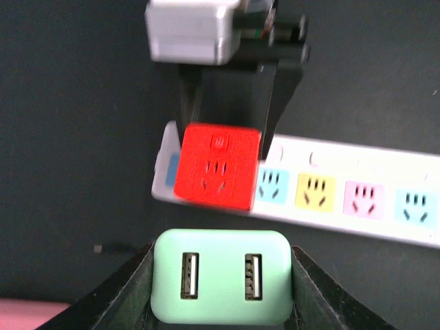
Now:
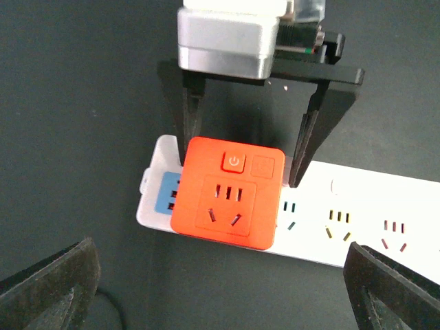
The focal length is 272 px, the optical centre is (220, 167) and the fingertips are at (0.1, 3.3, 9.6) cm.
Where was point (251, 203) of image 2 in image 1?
[233, 174]
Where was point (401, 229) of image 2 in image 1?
[370, 193]
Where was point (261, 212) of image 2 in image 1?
[241, 180]
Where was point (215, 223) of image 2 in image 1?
[207, 191]
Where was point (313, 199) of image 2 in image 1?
[293, 171]
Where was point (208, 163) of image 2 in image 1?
[200, 144]
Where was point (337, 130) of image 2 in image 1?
[322, 109]
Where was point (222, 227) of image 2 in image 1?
[212, 193]
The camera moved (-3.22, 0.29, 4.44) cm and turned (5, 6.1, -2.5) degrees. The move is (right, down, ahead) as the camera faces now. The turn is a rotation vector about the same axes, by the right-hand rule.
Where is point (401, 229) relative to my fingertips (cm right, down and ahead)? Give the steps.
Same point in image 1: (370, 193)
Lens distortion: small
Without the rotation = (370, 193) rotated by (-5, -6.1, 2.5) degrees = (334, 221)
Disparity in x = 334 - 401 = -67 px
Pixels from centre = 334 - 220 = 114 px
Depth = (focal length × move right - pixels from centre × move ahead) / disparity = (272 × (-3.22) - 114 × 4.44) / (-67) = (-875.84 - 506.16) / (-67) = -1382 / (-67) = 20.6 cm
Right of the camera ≈ 13.9 cm
Down from the camera ≈ 4.8 cm
From the fingertips = (right, down, depth) - fingertips = (13.9, 4.8, 20.6) - (0.1, 3.3, 9.6) = (13.8, 1.5, 11.0) cm
Between the fingers? no
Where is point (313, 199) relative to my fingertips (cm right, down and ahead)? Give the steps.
Same point in image 1: (293, 171)
Lens distortion: small
Without the rotation = (293, 171) rotated by (-5, -6.1, 2.5) degrees = (262, 197)
Disparity in x = 262 - 313 = -51 px
Pixels from centre = 262 - 220 = 42 px
Depth = (focal length × move right - pixels from centre × move ahead) / disparity = (272 × (-3.22) - 42 × 4.44) / (-51) = (-875.84 - 186.48) / (-51) = -1062.32 / (-51) = 20.8 cm
Right of the camera = (x - centre x) × depth / focal length = (313 - 220) × 20.8 / 272 = 7.1 cm
Down from the camera = (y - centre y) × depth / focal length = (199 - 167) × 20.8 / 272 = 2.4 cm
From the fingertips = (right, down, depth) - fingertips = (7.1, 2.4, 20.8) - (0.1, 3.3, 9.6) = (7.0, -0.9, 11.2) cm
Between the fingers? no
